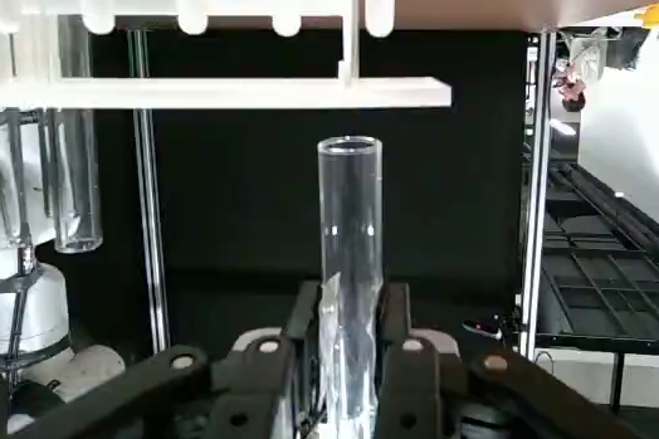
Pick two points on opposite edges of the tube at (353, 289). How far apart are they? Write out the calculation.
Actual span ≈ 1.7 cm
Edges: (322, 289), (380, 289)
Span in the image = 380 - 322 = 58 px
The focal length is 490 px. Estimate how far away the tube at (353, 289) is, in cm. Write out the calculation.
Depth = focal length * actual span / span in the image = 490 * 1.7 / 58 = 14.4 cm
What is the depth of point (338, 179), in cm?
13.8
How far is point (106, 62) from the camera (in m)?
1.318
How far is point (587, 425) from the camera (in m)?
0.083
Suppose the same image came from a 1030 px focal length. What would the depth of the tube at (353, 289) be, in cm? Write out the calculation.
Depth = focal length * actual span / span in the image = 1030 * 1.7 / 58 = 30.2 cm
